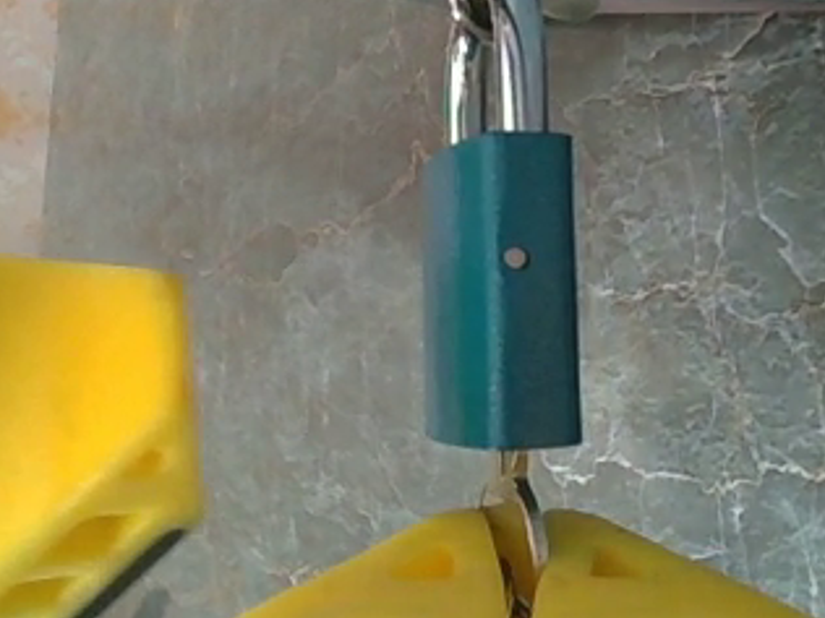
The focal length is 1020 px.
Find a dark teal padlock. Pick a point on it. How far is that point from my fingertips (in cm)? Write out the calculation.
Where the fingertips would meet: at (531, 565), depth: about 9.3 cm
Dark teal padlock: at (502, 335), depth: about 8.1 cm
Ahead = object depth - fingertip depth = 8.1 - 9.3 = -1.2 cm
Right of the fingertips: about -0.2 cm
Down from the fingertips: about -2.3 cm
Straight-line distance = sqrt(ahead^2 + right^2 + down^2) = sqrt((-1.2)^2 + (-0.2)^2 + (-2.3)^2) = 2.6 cm
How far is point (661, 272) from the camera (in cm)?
15.0
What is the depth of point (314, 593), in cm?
7.6
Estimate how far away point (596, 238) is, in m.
0.16
